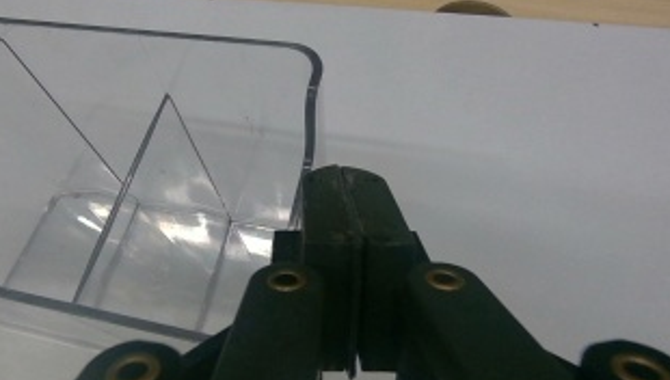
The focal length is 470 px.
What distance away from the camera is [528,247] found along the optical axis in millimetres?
183

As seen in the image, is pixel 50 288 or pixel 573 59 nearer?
pixel 50 288

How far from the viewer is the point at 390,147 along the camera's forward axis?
0.206m

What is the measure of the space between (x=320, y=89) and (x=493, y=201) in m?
0.093

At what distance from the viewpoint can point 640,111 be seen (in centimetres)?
21.1

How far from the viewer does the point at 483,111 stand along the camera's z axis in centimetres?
21.4

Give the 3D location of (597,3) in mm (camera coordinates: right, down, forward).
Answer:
(150, -108, 279)

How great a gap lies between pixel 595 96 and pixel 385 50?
96mm

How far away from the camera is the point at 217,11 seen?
255 mm

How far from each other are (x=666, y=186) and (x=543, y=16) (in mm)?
129

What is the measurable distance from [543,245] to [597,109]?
0.073 metres

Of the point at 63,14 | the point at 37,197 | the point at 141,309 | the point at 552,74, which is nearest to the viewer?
the point at 141,309

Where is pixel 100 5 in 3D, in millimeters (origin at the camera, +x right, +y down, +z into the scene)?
(-138, -109, 262)

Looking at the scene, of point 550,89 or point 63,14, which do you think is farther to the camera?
point 63,14

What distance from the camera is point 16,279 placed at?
0.181m

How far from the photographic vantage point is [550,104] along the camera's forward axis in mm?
215

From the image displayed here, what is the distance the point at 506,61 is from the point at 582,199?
76mm

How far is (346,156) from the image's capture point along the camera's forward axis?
8.08 inches

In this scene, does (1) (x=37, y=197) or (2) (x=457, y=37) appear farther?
(2) (x=457, y=37)

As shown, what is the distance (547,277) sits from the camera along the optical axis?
0.177 metres

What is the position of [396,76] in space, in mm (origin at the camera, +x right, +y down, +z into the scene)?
(29, -54, 226)

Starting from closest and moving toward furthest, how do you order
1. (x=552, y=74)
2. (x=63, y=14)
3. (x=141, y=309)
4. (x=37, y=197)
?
(x=141, y=309) → (x=37, y=197) → (x=552, y=74) → (x=63, y=14)

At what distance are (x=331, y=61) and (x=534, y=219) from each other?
118 mm
